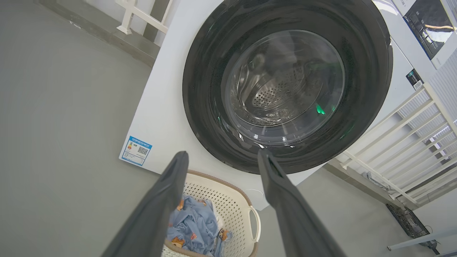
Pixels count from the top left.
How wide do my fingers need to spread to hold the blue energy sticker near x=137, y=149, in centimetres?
6.4 cm
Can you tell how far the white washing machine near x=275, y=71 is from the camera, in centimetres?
43.8 cm
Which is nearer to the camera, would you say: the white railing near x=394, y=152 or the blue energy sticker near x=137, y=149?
the blue energy sticker
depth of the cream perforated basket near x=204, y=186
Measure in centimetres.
56.0 cm
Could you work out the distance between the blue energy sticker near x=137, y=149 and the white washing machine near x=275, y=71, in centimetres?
44.0 cm
